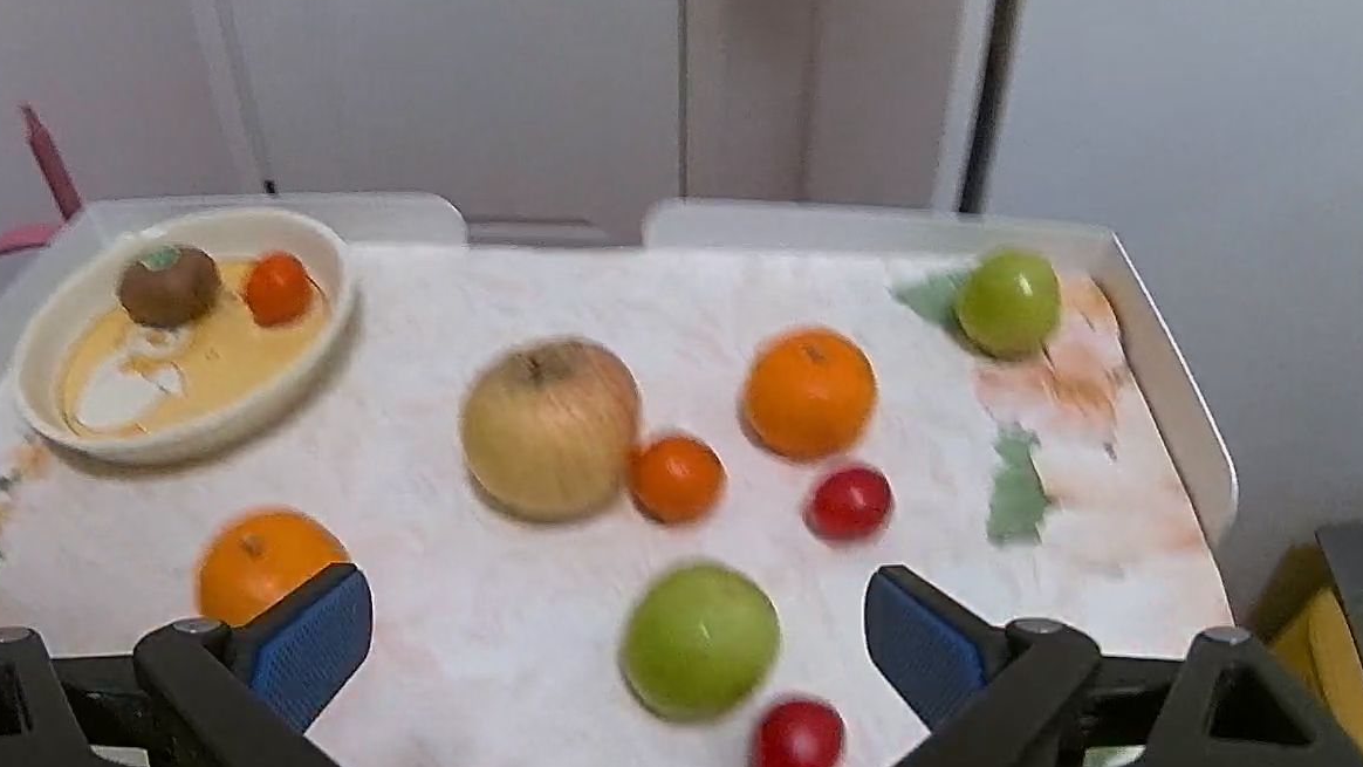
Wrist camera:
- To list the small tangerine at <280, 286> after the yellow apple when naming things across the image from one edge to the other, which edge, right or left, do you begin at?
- right
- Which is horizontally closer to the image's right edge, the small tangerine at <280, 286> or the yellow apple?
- the yellow apple
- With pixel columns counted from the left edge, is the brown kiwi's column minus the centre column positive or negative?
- negative
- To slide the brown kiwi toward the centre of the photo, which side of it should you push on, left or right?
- left
